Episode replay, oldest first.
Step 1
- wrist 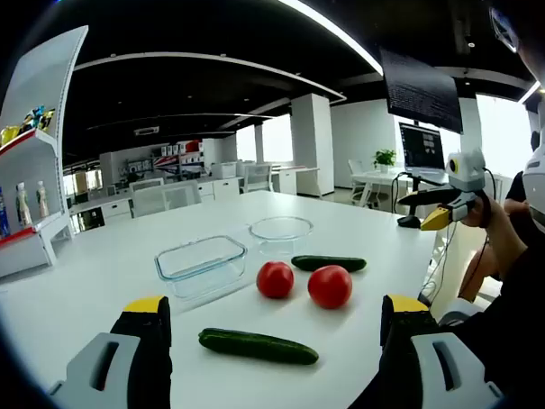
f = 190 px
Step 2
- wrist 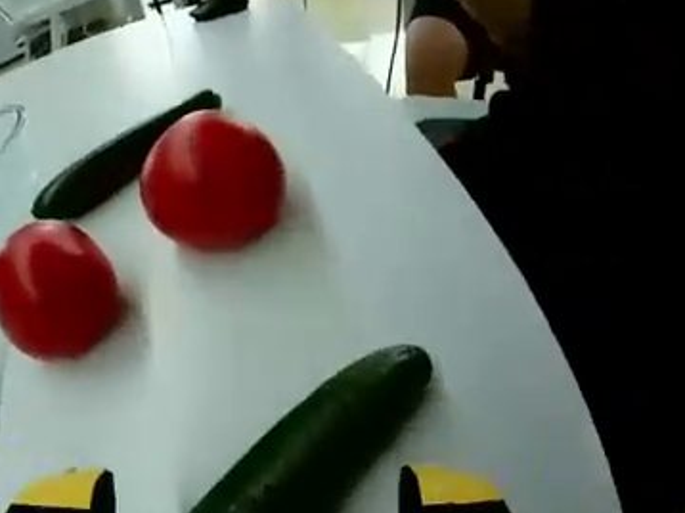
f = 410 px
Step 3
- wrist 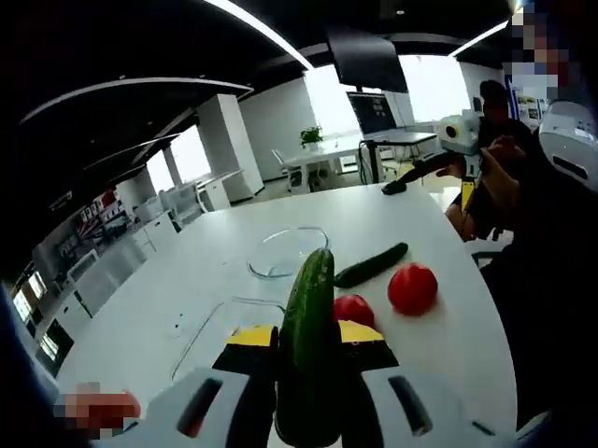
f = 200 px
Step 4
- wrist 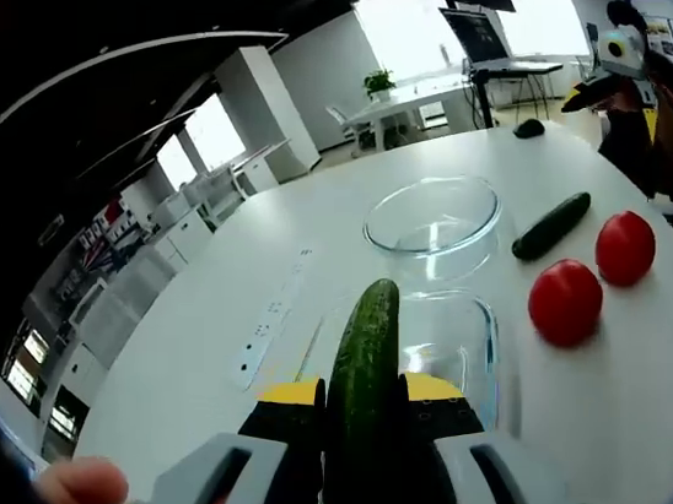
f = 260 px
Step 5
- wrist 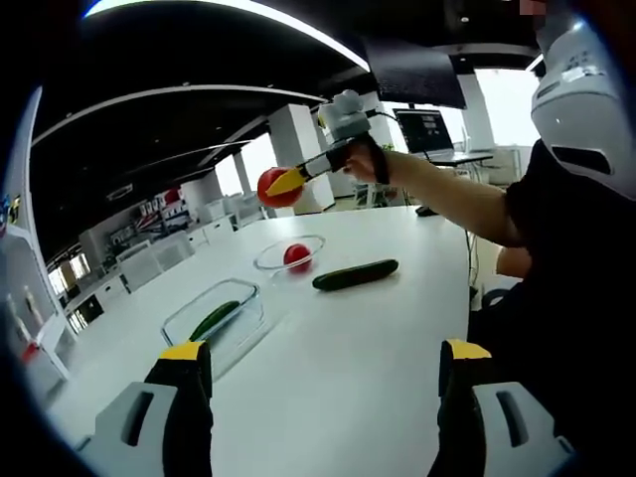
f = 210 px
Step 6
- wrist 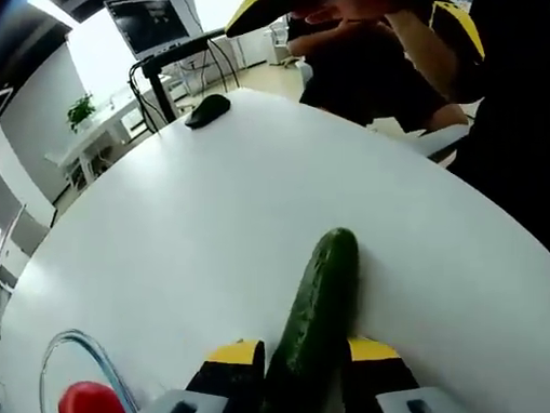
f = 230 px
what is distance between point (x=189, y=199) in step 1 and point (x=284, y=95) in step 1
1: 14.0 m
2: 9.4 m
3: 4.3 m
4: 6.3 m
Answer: 3: 4.3 m
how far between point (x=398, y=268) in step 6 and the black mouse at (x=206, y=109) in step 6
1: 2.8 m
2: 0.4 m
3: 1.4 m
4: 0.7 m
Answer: 2: 0.4 m
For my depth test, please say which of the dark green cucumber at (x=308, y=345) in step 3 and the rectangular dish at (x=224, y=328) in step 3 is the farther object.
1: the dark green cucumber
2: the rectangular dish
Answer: 2: the rectangular dish
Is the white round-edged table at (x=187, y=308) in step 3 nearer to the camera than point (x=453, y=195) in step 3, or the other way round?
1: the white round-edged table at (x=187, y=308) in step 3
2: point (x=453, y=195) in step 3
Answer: 1: the white round-edged table at (x=187, y=308) in step 3
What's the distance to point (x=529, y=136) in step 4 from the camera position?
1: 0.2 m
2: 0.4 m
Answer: 2: 0.4 m
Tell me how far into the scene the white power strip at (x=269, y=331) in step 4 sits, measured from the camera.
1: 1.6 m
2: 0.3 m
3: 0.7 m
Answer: 2: 0.3 m
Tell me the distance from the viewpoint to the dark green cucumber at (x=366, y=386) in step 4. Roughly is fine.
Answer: 0.1 m
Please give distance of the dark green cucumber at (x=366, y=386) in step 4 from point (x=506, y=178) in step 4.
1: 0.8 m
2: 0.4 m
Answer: 2: 0.4 m
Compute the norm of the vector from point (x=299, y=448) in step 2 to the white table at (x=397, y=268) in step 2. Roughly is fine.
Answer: 0.1 m
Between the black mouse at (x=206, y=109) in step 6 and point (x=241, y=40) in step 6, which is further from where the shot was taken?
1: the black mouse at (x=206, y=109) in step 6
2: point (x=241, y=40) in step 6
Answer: 2: point (x=241, y=40) in step 6
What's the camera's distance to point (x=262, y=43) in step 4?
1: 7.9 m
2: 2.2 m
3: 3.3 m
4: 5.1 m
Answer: 3: 3.3 m
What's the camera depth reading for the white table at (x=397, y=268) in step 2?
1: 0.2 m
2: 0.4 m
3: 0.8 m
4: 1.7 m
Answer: 1: 0.2 m
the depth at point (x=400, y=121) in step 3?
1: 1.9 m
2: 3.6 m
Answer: 2: 3.6 m
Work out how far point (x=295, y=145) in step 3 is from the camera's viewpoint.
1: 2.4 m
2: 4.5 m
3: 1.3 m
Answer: 2: 4.5 m
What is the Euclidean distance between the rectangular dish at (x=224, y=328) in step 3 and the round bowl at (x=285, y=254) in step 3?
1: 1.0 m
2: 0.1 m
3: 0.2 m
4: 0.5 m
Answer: 3: 0.2 m
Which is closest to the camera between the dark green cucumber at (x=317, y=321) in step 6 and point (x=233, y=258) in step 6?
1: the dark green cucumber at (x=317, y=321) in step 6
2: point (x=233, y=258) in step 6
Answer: 1: the dark green cucumber at (x=317, y=321) in step 6
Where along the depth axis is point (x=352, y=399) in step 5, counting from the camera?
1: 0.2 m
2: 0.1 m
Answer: 1: 0.2 m
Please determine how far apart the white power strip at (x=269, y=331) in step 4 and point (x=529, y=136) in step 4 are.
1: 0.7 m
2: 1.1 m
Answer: 1: 0.7 m
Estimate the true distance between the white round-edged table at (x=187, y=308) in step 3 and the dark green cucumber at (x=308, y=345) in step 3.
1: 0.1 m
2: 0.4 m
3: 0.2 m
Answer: 2: 0.4 m
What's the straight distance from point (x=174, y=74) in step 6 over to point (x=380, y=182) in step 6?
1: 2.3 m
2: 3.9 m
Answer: 2: 3.9 m
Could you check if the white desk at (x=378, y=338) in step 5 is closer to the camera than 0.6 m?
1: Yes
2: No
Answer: 1: Yes
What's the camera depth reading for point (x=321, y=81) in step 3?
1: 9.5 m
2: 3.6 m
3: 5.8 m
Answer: 2: 3.6 m
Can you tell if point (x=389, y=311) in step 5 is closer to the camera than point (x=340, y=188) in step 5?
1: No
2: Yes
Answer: 2: Yes
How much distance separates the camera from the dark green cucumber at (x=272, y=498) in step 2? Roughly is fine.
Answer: 0.1 m
